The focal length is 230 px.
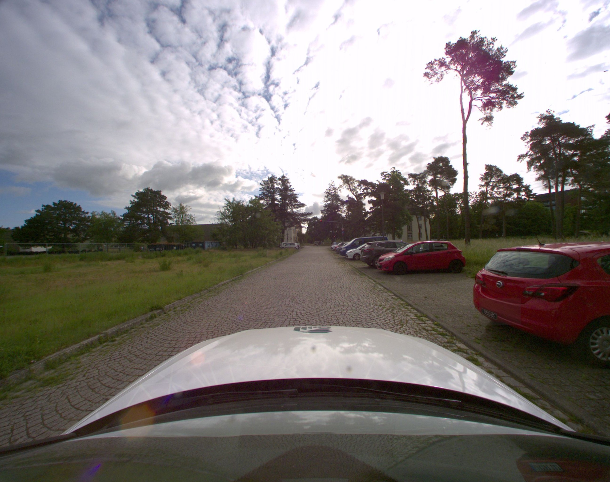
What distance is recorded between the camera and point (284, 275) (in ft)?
35.8

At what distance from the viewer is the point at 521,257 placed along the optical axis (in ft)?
11.8

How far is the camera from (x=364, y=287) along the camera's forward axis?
7742mm

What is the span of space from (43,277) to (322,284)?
1462 centimetres

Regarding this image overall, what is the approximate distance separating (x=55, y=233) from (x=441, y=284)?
318 feet

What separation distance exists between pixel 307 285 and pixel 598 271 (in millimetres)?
6451

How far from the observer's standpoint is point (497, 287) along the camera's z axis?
11.9ft

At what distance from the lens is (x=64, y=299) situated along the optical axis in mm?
6485

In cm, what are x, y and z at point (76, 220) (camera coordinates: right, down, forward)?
(-7314, -580, 7183)

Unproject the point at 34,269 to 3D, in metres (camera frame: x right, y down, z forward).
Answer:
(-18.45, 1.95, 15.32)

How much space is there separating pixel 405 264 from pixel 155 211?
243 feet

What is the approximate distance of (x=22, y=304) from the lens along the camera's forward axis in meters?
5.90

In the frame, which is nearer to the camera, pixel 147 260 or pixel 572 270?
pixel 572 270

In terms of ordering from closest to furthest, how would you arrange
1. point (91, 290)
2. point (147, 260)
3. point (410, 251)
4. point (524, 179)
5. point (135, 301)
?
point (135, 301)
point (91, 290)
point (410, 251)
point (147, 260)
point (524, 179)

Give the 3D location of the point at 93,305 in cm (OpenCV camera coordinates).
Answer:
(-534, 160, 565)

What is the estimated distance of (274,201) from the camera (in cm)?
6317

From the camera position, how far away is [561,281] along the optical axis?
2929 mm

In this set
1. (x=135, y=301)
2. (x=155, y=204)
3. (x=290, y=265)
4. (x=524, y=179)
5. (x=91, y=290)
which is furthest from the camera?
(x=155, y=204)

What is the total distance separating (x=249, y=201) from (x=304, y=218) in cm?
2271

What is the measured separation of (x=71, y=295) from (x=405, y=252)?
1237 centimetres

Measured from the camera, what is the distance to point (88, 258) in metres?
21.4

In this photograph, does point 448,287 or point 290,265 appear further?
point 290,265
